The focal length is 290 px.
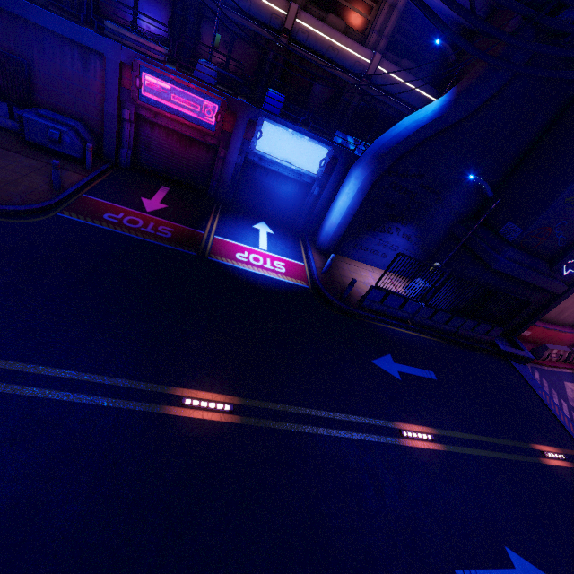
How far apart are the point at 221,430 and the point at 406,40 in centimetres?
2180

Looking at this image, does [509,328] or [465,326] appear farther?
[509,328]

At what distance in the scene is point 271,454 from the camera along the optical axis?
651cm

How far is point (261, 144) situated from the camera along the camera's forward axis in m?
13.5

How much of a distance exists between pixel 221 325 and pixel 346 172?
35.0ft

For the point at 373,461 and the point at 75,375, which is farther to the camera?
the point at 373,461

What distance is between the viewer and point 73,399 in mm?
5801

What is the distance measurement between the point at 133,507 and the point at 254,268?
8.41 meters

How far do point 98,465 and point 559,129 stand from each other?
18939mm

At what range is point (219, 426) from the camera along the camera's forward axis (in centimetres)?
652

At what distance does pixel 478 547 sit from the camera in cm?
675

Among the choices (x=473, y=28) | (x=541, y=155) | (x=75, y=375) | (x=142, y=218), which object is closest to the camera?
(x=75, y=375)

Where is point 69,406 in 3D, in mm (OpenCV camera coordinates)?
(-4307, 2371, 5684)

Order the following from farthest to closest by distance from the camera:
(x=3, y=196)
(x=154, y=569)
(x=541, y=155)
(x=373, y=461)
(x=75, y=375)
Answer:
(x=541, y=155) → (x=3, y=196) → (x=373, y=461) → (x=75, y=375) → (x=154, y=569)

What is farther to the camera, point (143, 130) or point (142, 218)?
point (143, 130)

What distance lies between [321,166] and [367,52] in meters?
7.71

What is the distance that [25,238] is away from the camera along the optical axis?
8430mm

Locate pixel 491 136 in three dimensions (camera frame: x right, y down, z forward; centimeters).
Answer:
(893, -654, 1250)

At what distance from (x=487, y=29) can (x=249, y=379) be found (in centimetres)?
1129

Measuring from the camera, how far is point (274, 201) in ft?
53.3

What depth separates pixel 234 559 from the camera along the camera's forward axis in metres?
4.94

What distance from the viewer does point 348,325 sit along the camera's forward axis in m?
11.5

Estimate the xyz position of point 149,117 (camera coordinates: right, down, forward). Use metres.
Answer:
(-6.36, -7.81, 13.26)
